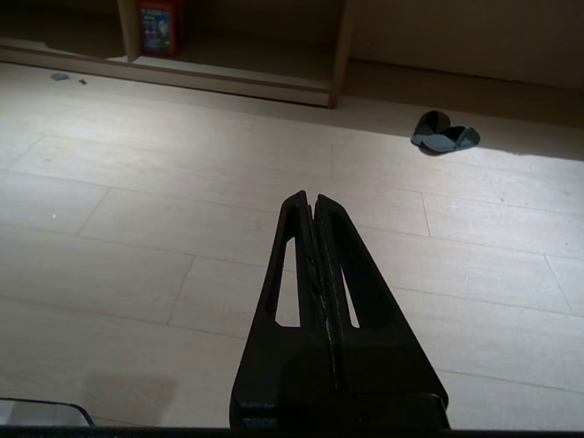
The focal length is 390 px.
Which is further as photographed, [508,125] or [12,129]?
[508,125]

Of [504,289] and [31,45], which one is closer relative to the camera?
[504,289]

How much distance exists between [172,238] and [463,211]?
828mm

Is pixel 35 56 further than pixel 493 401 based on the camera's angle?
Yes

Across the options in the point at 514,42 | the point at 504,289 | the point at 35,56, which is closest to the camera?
the point at 504,289

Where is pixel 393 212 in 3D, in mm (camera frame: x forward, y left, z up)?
(1131, -290, 19)

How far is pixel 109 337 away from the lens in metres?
0.770

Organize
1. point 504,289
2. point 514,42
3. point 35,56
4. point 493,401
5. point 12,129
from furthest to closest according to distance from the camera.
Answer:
point 514,42
point 35,56
point 12,129
point 504,289
point 493,401

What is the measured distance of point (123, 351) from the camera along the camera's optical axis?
752 mm

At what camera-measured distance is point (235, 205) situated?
1.083m

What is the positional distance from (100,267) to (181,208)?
258 millimetres

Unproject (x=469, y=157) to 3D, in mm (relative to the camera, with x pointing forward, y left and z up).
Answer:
(1382, -618, 213)

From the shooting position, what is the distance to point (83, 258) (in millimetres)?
899

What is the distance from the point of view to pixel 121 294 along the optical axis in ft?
2.771

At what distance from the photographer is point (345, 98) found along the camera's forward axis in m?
1.602

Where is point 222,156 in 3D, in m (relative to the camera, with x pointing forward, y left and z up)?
(1.242, 0.219, 0.198)

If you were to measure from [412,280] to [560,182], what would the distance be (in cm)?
76.0

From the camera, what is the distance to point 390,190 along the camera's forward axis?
1.206 m

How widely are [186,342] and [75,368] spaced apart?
20.5cm

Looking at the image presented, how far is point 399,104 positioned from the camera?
5.290 ft

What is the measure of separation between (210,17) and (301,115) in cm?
76.5

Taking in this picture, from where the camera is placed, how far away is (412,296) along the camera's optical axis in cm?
92.2

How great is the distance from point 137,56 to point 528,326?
5.174 ft
